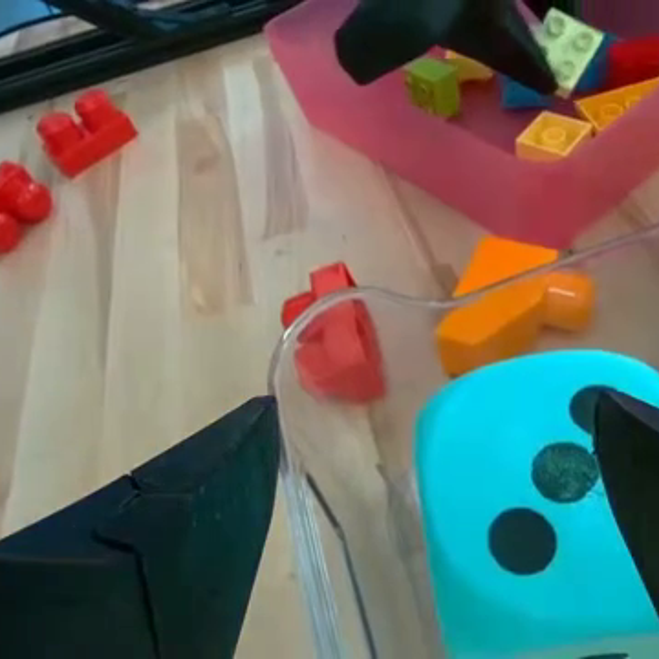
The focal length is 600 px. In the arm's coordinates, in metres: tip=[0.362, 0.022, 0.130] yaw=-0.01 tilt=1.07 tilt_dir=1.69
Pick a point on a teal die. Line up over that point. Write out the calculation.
Teal die: at (533, 573)
Where the gripper would land: (490, 543)
Error right in the image ~ 0.010 m
Error up in the image ~ -0.008 m
Image right, in the arm's axes = (cos(yaw), sin(yaw)) = (cos(-0.01), sin(-0.01)) = (1.000, -0.010)
Image up, in the arm's axes = (-sin(yaw), cos(yaw)) = (0.010, 1.000)
Move = error right * image right + error up * image up = 0.010 * (1.000, -0.010) + (-0.008) * (0.010, 1.000) = (0.010, -0.008) m
New position = tip + move = (0.362, 0.022) + (0.010, -0.008) = (0.372, 0.014) m
Distance to move = sqrt(0.010**2 + (-0.008)**2) = 0.013 m
Lined up before the move (within 0.02 m)? 0.013 < 0.02, so yes
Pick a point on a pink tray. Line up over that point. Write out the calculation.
Pink tray: at (533, 202)
Where the gripper would land: (490, 543)
Error right in the image ~ 0.034 m
Error up in the image ~ 0.177 m
Image right, in the arm's axes = (cos(yaw), sin(yaw)) = (cos(-0.01), sin(-0.01)) = (1.000, -0.010)
Image up, in the arm's axes = (-sin(yaw), cos(yaw)) = (0.010, 1.000)
Move = error right * image right + error up * image up = 0.034 * (1.000, -0.010) + 0.177 * (0.010, 1.000) = (0.036, 0.177) m
New position = tip + move = (0.362, 0.022) + (0.036, 0.177) = (0.398, 0.199) m
Distance to move = sqrt(0.036**2 + 0.177**2) = 0.181 m
Lined up before the move (within 0.02 m)? 0.181 >= 0.02, so no
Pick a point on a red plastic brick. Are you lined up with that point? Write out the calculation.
Red plastic brick: at (81, 143)
Where the gripper would land: (490, 543)
Error right in the image ~ -0.278 m
Error up in the image ~ 0.335 m
Image right, in the arm's axes = (cos(yaw), sin(yaw)) = (cos(-0.01), sin(-0.01)) = (1.000, -0.010)
Image up, in the arm's axes = (-sin(yaw), cos(yaw)) = (0.010, 1.000)
Move = error right * image right + error up * image up = -0.278 * (1.000, -0.010) + 0.335 * (0.010, 1.000) = (-0.275, 0.338) m
New position = tip + move = (0.362, 0.022) + (-0.275, 0.338) = (0.087, 0.360) m
Distance to move = sqrt((-0.275)**2 + 0.338**2) = 0.436 m
Lined up (within 0.02 m)? 0.436 >= 0.02, so no
